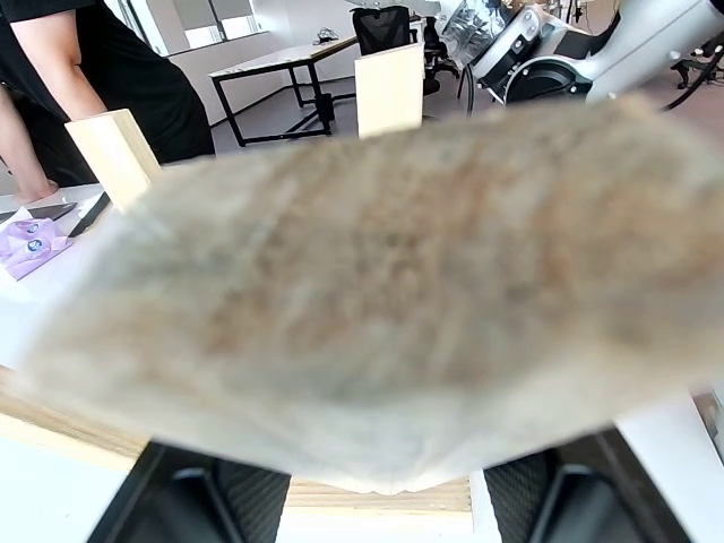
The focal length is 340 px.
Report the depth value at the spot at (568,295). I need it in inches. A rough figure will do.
2 in
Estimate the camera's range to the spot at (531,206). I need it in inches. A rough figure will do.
3 in
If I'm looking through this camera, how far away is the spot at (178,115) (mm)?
970 mm
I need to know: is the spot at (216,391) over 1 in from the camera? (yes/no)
yes
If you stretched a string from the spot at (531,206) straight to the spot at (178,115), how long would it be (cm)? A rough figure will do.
118 cm
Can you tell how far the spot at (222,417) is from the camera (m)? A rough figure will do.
0.05 m
